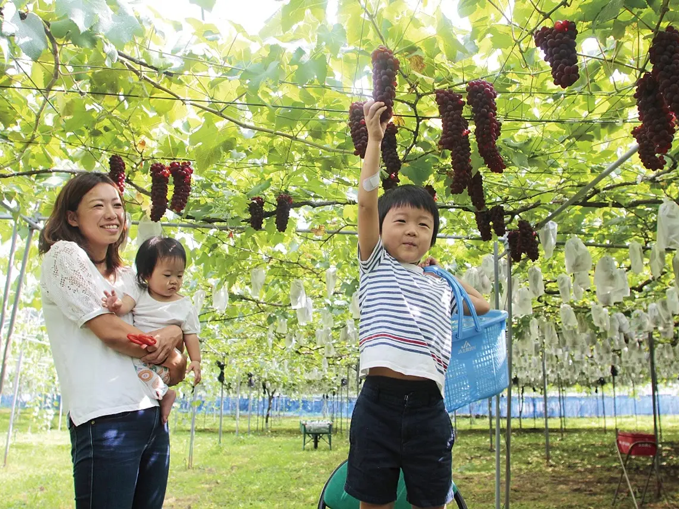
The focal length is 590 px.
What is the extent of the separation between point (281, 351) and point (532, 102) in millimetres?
11660

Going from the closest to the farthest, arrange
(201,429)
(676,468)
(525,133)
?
(525,133) → (676,468) → (201,429)

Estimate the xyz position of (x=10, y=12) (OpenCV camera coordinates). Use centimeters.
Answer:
(-77, -56, 138)

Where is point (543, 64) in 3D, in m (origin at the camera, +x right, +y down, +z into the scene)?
(0.82, -0.76, 2.37)

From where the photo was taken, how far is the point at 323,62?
2182 mm

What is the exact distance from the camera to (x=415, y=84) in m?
2.20

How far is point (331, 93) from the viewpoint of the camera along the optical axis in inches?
99.4

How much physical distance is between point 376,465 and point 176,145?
220cm

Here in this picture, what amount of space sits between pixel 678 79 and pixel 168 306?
1587mm

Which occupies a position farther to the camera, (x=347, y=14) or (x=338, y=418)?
(x=338, y=418)

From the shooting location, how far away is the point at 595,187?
382 cm

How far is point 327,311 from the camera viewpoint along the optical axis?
7.11 m

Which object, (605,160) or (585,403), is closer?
(605,160)

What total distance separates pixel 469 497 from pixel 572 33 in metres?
6.30

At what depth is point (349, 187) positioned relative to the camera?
387 centimetres

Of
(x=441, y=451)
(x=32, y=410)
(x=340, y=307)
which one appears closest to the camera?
(x=441, y=451)

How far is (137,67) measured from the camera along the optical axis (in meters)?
2.47

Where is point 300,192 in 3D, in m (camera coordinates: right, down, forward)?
(-0.26, -0.42, 4.01)

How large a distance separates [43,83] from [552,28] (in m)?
1.94

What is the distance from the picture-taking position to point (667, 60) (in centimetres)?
159

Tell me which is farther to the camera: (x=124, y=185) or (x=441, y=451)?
(x=124, y=185)

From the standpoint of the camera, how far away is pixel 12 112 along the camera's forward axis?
2835 millimetres

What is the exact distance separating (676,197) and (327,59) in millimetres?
2962
